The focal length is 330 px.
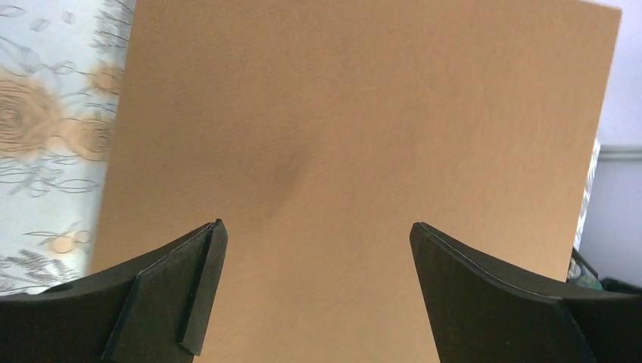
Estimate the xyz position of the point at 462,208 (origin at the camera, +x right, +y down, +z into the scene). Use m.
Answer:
(0.090, 0.015, 0.209)

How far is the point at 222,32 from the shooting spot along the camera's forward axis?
0.611 feet

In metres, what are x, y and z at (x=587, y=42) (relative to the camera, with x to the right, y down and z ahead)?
(0.173, -0.093, 0.211)

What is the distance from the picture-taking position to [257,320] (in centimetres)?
20.3

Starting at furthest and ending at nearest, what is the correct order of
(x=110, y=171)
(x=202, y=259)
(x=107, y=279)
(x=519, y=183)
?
(x=519, y=183)
(x=110, y=171)
(x=202, y=259)
(x=107, y=279)

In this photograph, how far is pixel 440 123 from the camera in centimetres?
20.6

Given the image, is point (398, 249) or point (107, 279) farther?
point (398, 249)

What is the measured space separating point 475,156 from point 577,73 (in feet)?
0.290

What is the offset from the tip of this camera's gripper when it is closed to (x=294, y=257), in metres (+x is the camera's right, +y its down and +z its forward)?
(-0.015, 0.027, 0.054)

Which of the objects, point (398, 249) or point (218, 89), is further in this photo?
point (398, 249)

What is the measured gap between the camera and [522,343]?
2.65 inches

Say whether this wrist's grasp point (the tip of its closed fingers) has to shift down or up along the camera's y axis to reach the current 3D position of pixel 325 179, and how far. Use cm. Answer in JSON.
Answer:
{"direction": "up", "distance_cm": 2.2}

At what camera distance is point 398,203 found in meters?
0.208

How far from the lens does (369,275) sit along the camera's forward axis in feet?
0.691

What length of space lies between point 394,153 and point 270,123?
0.258 ft

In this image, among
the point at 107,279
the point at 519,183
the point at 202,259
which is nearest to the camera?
the point at 107,279

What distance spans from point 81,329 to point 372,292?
0.577ft

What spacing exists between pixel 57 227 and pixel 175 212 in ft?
0.242

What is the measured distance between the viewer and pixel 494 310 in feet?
0.256

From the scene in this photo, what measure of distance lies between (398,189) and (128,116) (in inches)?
6.62

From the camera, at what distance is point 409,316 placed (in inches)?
8.51

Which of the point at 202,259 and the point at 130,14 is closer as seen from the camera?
the point at 202,259

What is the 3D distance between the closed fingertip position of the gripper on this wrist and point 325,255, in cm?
6.2

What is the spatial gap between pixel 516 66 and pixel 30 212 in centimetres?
30.9

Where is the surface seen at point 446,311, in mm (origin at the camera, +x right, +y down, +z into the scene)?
(41, 42, 108)

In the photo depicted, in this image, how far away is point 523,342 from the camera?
6.7 cm

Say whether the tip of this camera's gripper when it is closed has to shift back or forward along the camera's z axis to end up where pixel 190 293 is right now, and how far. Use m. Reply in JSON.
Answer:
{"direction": "back", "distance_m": 0.040}
